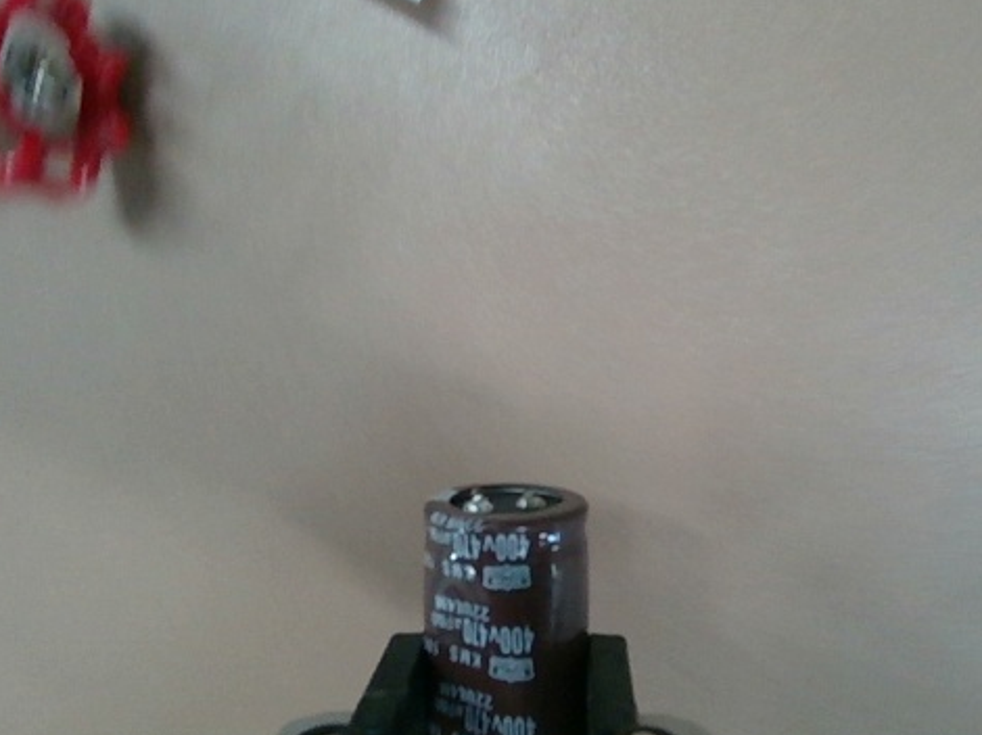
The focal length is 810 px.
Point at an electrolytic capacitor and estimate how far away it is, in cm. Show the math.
Position in the image: (502, 688)
Edge pixels: (431, 667), (586, 666)
Size in the image = √((586 - 431)² + (667 - 666)²) = 155 px
Real size ≈ 2.8 cm
Distance from the camera = focal length × real size / size in the image = 810 × 2.8 / 155 = 14.6 cm
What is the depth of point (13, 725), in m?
0.24
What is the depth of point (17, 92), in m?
0.17
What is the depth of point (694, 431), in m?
0.20
